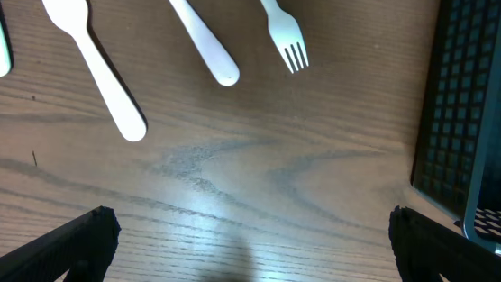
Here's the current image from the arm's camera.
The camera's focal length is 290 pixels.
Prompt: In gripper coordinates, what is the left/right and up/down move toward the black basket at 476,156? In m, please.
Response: right 0.152 metres, down 0.036 metres

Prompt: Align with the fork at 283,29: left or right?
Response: right

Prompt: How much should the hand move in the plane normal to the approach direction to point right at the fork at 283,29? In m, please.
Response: right 0.029 metres, up 0.031 metres

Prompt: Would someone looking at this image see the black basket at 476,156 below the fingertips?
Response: no

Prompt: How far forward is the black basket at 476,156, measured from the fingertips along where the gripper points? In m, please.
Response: 0.095 metres

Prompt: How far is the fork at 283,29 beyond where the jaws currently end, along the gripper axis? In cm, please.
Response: 19.8 centimetres

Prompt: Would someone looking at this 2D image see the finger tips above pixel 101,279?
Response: yes

